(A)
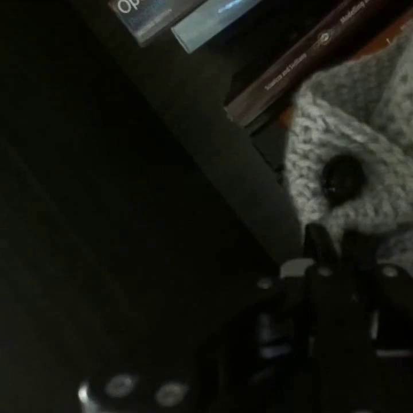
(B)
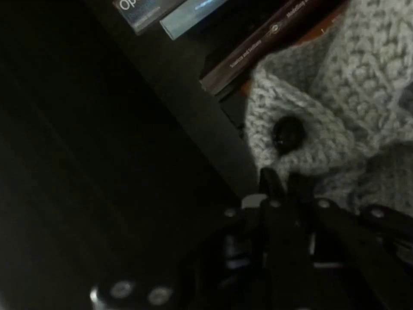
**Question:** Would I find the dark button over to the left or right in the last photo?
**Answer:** Right.

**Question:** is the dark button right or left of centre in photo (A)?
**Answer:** Right.

